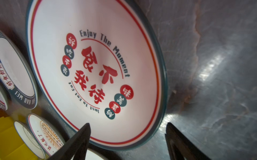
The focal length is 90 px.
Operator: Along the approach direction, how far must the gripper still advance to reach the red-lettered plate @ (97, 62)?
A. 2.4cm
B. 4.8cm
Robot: B.
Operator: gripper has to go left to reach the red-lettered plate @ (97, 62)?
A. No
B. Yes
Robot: B.
